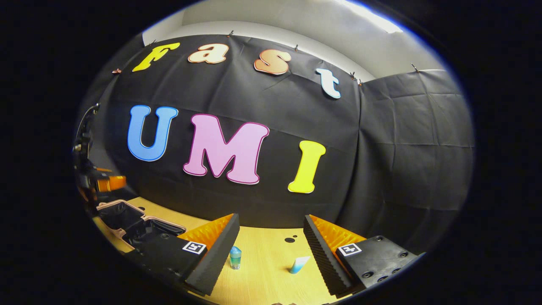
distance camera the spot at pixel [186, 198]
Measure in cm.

56.4

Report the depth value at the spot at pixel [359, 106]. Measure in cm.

84.0

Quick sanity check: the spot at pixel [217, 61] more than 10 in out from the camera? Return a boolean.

true

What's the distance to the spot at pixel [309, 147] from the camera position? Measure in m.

0.676

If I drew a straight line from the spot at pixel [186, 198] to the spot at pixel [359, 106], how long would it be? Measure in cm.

136.4

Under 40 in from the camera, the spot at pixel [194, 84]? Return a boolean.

true

